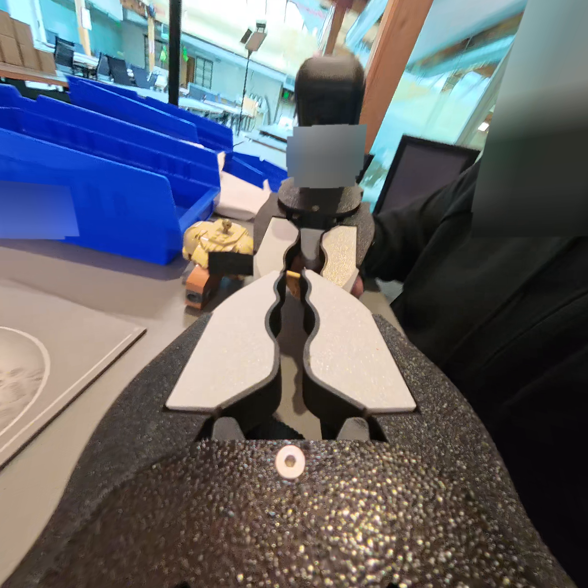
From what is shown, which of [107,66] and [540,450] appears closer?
[540,450]

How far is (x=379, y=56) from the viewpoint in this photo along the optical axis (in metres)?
1.277

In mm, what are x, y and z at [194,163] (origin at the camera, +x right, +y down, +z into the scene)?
(-160, -210, 396)

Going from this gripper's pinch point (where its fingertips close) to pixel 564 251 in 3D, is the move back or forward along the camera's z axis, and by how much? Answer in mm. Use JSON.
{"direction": "forward", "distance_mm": 58}

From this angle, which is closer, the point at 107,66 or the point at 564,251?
the point at 564,251

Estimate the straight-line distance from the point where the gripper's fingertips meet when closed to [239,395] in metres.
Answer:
0.087

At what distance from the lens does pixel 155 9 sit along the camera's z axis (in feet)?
15.232

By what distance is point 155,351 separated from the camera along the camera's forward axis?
19.7 cm

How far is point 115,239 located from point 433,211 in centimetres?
43.1

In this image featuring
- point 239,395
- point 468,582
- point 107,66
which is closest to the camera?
point 468,582

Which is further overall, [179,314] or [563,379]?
[179,314]

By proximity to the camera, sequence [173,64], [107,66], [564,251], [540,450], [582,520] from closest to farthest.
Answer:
[582,520], [540,450], [564,251], [173,64], [107,66]

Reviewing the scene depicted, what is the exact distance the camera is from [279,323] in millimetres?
109

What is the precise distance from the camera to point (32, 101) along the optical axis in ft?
1.131

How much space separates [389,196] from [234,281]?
2.613ft

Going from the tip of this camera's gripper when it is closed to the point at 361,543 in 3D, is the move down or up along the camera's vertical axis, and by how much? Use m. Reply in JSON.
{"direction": "down", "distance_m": 0.050}

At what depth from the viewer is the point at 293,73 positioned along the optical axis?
16.006 ft

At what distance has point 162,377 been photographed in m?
0.070

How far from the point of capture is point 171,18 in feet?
3.429

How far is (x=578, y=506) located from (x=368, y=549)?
21.6 centimetres

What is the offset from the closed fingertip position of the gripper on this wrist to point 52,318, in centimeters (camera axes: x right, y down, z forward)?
(-18.5, 3.0, 4.7)

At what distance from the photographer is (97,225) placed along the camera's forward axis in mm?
254

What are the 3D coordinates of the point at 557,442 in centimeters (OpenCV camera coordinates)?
(17.7, 10.0, 16.5)

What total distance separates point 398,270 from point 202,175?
36.6 cm

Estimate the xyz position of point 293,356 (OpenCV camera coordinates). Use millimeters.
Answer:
(0, 60, 237)

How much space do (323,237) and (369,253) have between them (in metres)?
0.219

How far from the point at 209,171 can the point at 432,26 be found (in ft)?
16.261
